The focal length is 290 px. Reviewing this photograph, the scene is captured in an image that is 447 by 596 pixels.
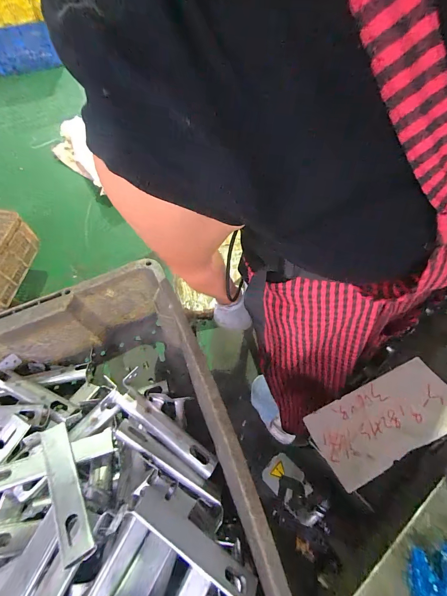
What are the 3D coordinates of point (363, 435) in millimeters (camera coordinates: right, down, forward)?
(184, 182, 378)

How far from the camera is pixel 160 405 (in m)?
0.410

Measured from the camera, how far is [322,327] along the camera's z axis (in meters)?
0.364

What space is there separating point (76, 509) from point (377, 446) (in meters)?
0.362

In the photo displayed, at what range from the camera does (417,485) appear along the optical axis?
0.955 feet

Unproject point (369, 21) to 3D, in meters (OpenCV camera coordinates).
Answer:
(0.051, -0.096, 0.099)

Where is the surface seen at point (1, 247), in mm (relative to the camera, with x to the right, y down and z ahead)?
(-850, -193, 1097)

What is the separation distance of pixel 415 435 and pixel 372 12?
17.12 inches

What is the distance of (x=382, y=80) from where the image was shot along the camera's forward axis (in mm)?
111

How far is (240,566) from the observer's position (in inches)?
12.58

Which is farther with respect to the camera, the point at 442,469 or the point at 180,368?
the point at 180,368

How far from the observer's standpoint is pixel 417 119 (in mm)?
119

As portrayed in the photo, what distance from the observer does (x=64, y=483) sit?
32.3 cm

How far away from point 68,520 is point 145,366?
0.237m

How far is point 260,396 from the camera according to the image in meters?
1.023

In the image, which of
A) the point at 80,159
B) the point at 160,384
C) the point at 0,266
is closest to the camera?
the point at 160,384

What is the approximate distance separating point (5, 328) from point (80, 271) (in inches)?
44.04

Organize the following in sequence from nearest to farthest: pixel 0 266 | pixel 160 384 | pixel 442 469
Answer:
pixel 442 469 → pixel 160 384 → pixel 0 266

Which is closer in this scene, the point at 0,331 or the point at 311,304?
the point at 311,304

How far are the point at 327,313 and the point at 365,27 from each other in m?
0.281

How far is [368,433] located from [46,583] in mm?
393

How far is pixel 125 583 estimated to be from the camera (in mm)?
288

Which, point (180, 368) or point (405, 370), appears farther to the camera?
point (180, 368)
